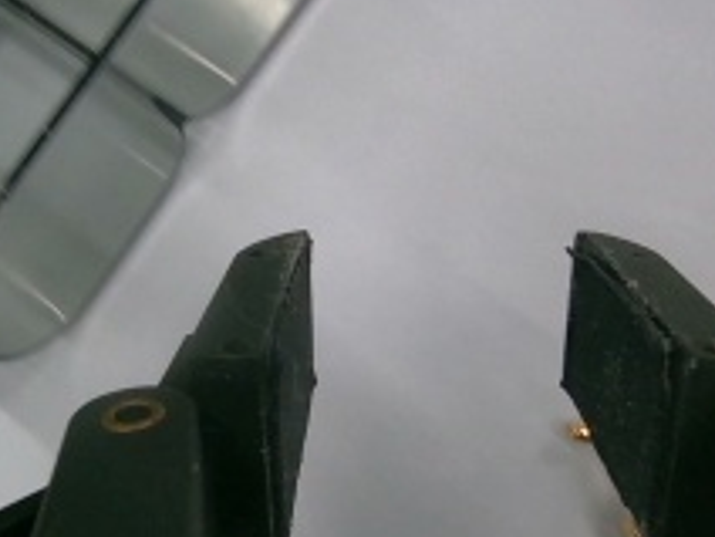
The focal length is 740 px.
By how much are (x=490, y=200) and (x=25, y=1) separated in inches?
4.68

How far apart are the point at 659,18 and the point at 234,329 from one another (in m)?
0.119

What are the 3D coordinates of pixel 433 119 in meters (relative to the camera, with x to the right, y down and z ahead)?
(0.016, -0.032, 0.155)

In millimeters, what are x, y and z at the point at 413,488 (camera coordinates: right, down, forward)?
(11, 43, 145)

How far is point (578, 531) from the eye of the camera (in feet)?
0.450

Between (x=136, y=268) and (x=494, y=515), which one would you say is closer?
(x=494, y=515)

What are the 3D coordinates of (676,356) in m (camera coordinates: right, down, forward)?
(0.030, 0.008, 0.066)

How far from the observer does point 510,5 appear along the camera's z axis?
0.156 m

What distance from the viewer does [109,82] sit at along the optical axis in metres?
0.168

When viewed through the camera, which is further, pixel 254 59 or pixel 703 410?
pixel 254 59

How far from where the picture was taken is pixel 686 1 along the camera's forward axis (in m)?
0.148

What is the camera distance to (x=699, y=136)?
144 millimetres

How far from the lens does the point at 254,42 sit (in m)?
0.164

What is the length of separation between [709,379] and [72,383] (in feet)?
0.446

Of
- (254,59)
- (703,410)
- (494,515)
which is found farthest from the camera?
(254,59)

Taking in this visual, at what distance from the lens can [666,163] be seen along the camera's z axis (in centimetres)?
14.4

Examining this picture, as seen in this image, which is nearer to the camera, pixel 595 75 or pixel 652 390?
pixel 652 390

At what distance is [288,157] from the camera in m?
0.160

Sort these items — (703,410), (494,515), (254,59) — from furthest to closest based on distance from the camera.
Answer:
(254,59)
(494,515)
(703,410)

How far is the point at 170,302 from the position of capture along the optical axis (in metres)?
0.161

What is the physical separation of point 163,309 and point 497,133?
0.264 feet

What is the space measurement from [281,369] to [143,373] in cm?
9.2

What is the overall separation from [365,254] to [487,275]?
0.084 feet
